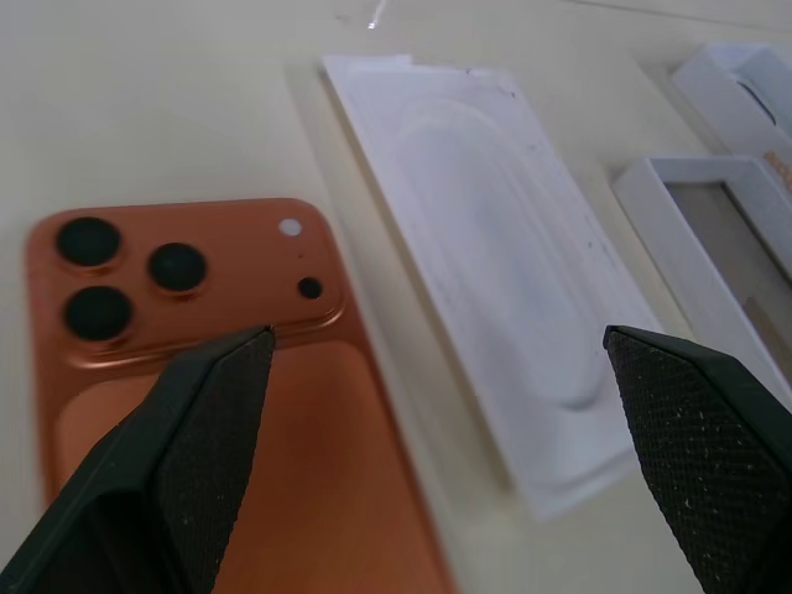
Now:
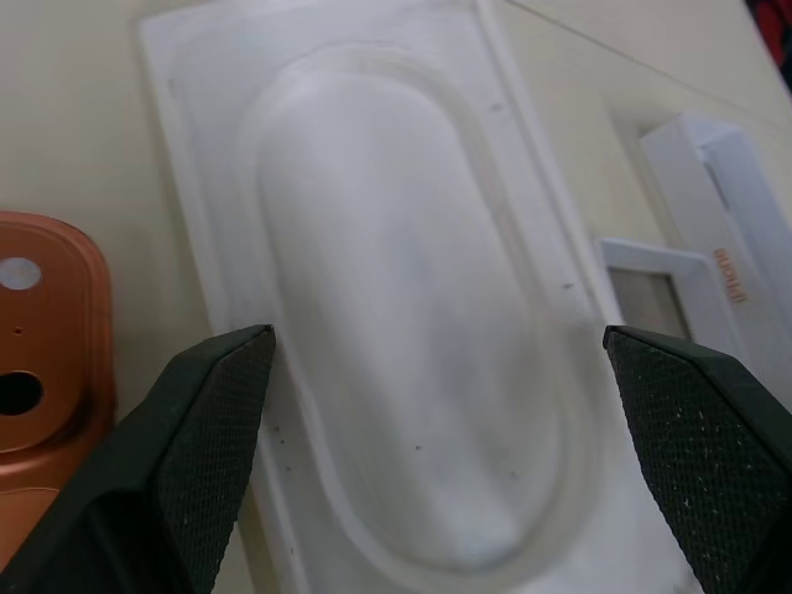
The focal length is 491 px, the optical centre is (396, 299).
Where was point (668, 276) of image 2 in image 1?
[723, 184]
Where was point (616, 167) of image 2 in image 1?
[654, 105]
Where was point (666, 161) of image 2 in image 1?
[699, 90]
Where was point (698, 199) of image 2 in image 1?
[737, 114]
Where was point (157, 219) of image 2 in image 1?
[340, 194]
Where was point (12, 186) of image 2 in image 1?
[255, 189]
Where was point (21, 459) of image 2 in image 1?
[320, 325]
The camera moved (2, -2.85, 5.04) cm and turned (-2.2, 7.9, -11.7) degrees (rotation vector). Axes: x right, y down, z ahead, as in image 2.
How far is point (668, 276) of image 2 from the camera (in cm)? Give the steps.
Same point in image 1: (723, 184)
Lens distortion: small
Without the rotation = (723, 184) rotated by (2.2, -7.9, 11.7) degrees = (652, 231)
Disparity in y = 231 - 276 = -45 px
Pixels from centre = 231 - 299 = -68 px
Depth = (focal length × move down - pixels from centre × move ahead) / disparity = (491 × (-2.85) - (-68) × 5.04) / (-45) = (-1399.35 - (-342.72)) / (-45) = -1056.63 / (-45) = 23.5 cm
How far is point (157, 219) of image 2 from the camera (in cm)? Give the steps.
Same point in image 1: (340, 194)
Lens distortion: small
Without the rotation = (340, 194) rotated by (2.2, -7.9, 11.7) degrees = (295, 155)
Disparity in x = 295 - 157 = 138 px
Pixels from centre = 295 - 396 = -101 px
Depth = (focal length × move right - pixels from centre × move ahead) / disparity = (491 × 2 - (-101) × 5.04) / 138 = (982 - (-509.04)) / 138 = 1491.04 / 138 = 10.8 cm
